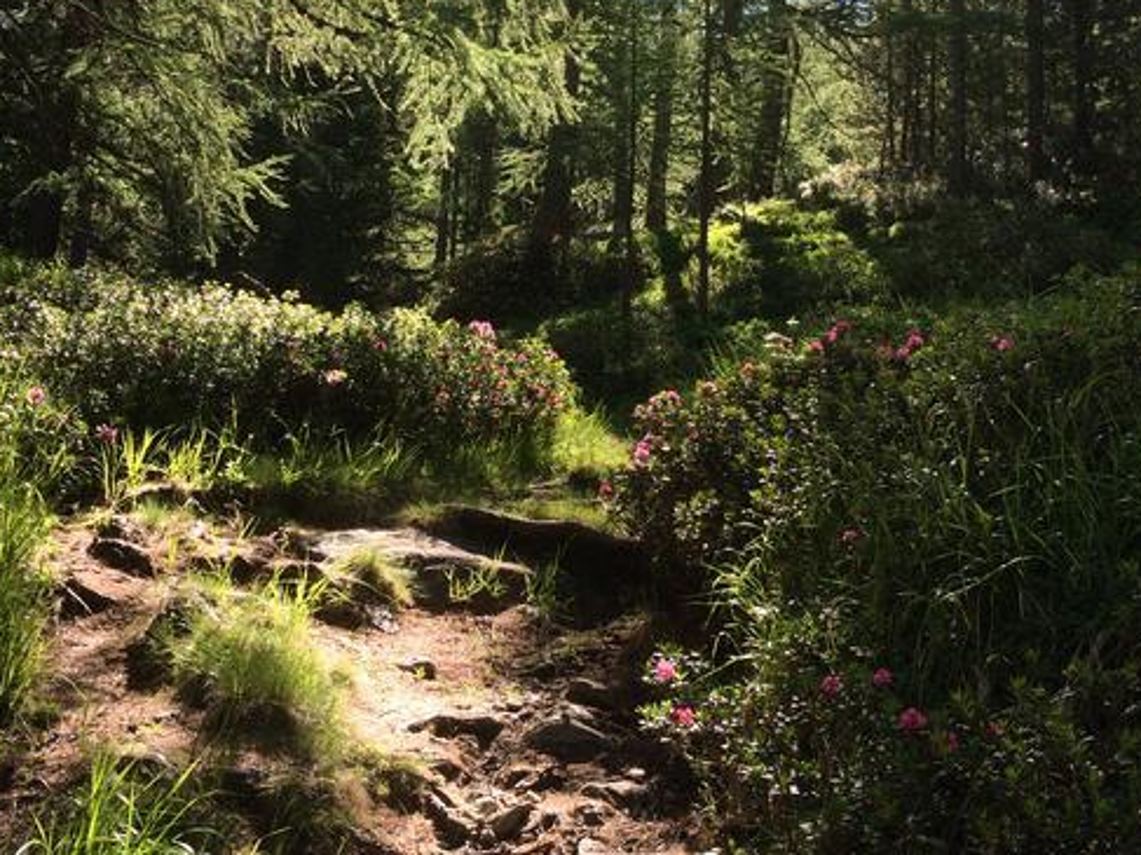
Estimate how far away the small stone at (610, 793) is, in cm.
355.5
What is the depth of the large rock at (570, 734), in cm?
385.0
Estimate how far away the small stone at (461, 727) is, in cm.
390.8
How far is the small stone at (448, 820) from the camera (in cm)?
337.2
